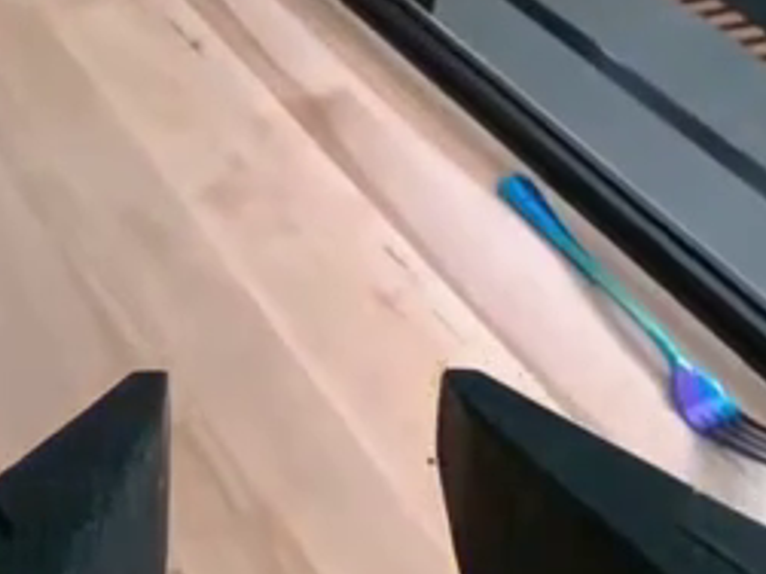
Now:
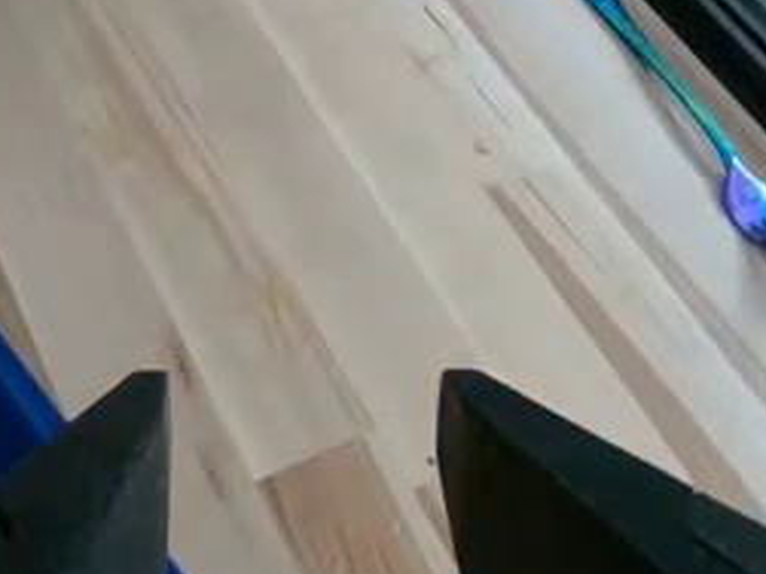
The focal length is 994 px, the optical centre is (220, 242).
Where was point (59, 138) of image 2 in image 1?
[70, 402]
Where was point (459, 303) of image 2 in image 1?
[430, 516]
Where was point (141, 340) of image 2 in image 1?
out of view
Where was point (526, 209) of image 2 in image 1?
hidden
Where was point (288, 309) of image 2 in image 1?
[279, 541]
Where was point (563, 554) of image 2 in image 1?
on the gripper
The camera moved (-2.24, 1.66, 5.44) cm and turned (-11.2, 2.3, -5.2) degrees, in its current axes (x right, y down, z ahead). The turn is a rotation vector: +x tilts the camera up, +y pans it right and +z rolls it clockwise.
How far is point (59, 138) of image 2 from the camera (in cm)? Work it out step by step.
Match in image 1: (70, 402)
Lens distortion: small
Corrected for the turn = (70, 402) rotated by (11.2, -2.3, 5.2) degrees = (26, 191)
Parallax in y = 191 - 138 = 53 px
Pixels from centre = 191 - 242 = -51 px
Depth = (focal length × move down - pixels from centre × move ahead) / parallax = (994 × 1.66 - (-51) × 5.44) / 53 = (1650.04 - (-277.44)) / 53 = 1927.48 / 53 = 36.4 cm
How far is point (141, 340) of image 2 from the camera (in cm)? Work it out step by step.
Match in image 1: out of view, so can't triangulate
Depth by eye ≈ 31.7 cm
